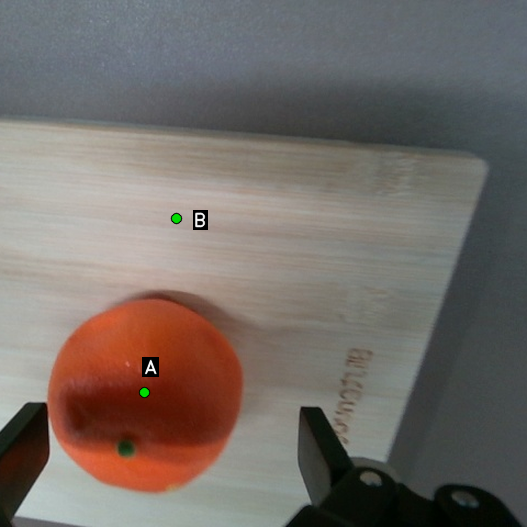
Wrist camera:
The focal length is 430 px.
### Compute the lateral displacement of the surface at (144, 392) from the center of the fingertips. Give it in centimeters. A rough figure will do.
left: 1 cm

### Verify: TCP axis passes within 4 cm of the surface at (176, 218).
no

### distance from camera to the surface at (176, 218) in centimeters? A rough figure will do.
17 cm

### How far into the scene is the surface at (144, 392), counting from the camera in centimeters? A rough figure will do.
15 cm

